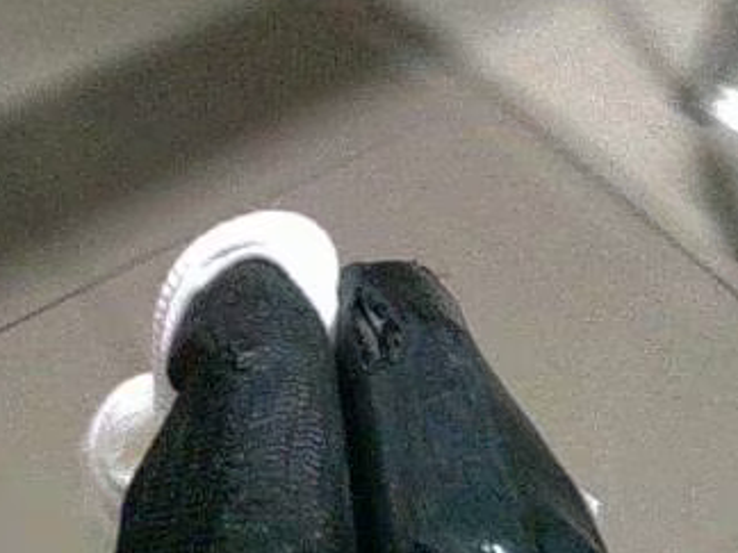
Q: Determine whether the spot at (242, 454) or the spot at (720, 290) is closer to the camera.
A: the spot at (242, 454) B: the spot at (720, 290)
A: A
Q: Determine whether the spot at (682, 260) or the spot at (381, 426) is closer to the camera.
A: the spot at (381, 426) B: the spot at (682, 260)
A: A
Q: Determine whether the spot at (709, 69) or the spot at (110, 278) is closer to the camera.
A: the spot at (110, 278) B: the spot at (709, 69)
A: A
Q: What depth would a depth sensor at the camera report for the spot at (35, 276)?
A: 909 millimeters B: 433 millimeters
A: A
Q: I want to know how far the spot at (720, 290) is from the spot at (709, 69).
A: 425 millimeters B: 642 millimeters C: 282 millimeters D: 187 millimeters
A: C
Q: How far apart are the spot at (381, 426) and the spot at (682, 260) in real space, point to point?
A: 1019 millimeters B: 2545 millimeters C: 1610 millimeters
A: A
